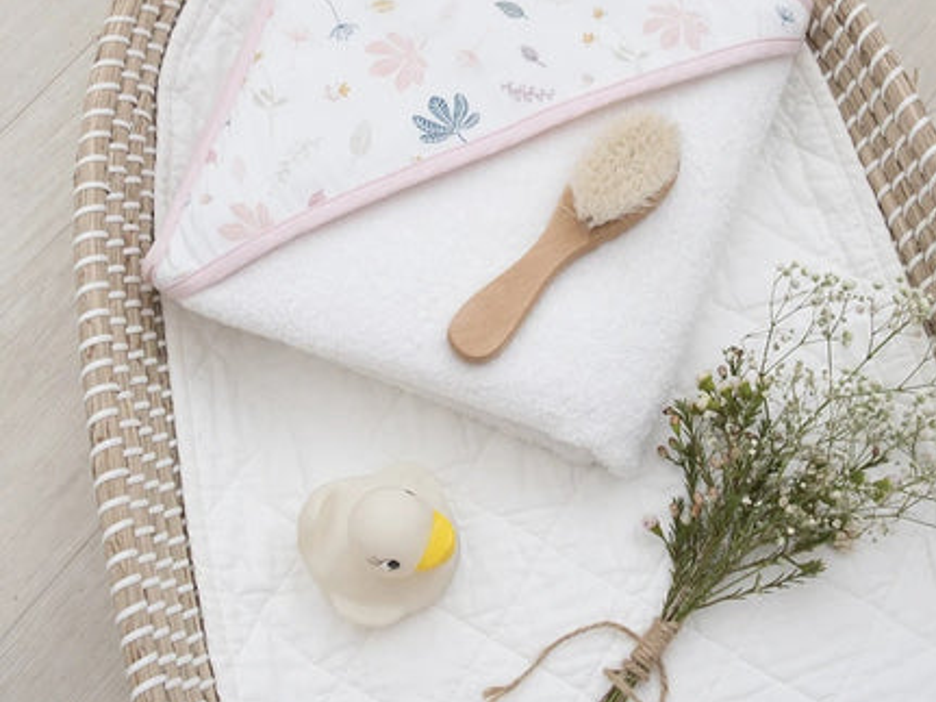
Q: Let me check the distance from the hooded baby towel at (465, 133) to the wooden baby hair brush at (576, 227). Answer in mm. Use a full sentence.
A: The wooden baby hair brush at (576, 227) lies at a distance from the hooded baby towel at (465, 133) of about 80 mm.
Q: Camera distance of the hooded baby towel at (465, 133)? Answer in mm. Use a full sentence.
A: The hooded baby towel at (465, 133) lies at roughly 1023 mm from the camera.
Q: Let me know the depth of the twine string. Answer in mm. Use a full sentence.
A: The twine string has a depth from the camera of 991 mm.
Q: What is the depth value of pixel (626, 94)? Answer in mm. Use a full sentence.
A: In camera coordinates, pixel (626, 94) has a depth of 1038 mm.
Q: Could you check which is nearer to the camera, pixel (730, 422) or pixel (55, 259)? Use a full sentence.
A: Of pixel (730, 422) and pixel (55, 259), nearest the camera position is pixel (730, 422).
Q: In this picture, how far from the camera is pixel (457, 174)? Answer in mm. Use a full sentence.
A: The distance from the camera to pixel (457, 174) is 1024 mm.
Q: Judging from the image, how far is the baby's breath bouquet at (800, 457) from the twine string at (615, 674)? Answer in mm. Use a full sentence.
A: The actual distance between the baby's breath bouquet at (800, 457) and the twine string at (615, 674) is close to 149 mm.
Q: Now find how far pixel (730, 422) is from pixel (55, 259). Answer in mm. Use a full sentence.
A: The vector from pixel (55, 259) to pixel (730, 422) has a length of 454 mm.
